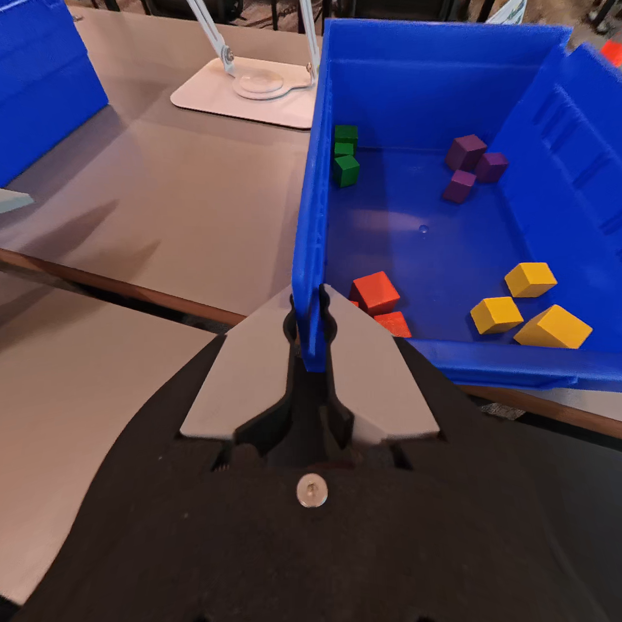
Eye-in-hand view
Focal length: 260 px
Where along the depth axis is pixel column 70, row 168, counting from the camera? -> Pixel column 70, row 168 sits about 29.2 centimetres away.
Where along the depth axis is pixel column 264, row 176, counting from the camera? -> Pixel column 264, row 176 sits about 28.8 centimetres away.
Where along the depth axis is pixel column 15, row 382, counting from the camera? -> Pixel column 15, row 382 sits about 17.9 centimetres away.
